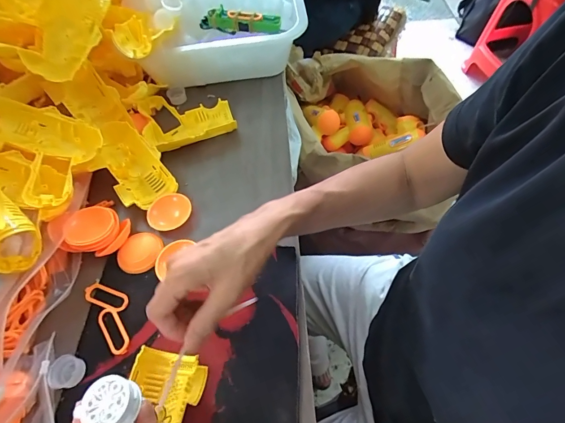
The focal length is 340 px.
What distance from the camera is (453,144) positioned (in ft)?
0.997

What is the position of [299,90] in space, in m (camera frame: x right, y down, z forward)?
(0.043, -0.302, 0.842)

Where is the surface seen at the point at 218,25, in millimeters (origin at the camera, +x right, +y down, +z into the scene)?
(-98, -284, 517)

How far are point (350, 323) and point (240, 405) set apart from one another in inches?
9.14

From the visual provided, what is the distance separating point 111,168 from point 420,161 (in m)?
0.374

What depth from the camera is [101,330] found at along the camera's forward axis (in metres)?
0.372

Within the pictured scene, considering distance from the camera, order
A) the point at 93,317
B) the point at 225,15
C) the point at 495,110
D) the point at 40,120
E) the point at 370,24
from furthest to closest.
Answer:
the point at 370,24
the point at 225,15
the point at 40,120
the point at 93,317
the point at 495,110

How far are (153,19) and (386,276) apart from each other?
20.48 inches

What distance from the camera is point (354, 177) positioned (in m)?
0.359

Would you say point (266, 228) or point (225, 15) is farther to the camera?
point (225, 15)

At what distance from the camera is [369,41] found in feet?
3.329

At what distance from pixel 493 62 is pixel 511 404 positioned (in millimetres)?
1724

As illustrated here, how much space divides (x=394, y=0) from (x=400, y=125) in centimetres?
136.5

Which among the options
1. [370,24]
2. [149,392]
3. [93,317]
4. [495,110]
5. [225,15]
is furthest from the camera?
[370,24]

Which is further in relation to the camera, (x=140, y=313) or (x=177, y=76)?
(x=177, y=76)

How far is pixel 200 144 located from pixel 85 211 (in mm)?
178

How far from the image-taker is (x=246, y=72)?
1.831 feet

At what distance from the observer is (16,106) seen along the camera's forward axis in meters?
0.421

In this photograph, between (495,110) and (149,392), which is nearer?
(495,110)

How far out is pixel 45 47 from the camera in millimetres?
436

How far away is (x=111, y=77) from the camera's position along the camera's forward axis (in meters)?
0.559

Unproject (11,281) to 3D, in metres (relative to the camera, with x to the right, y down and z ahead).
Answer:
(-0.278, 0.072, 0.356)

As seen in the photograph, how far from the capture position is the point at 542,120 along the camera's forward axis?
8.31 inches
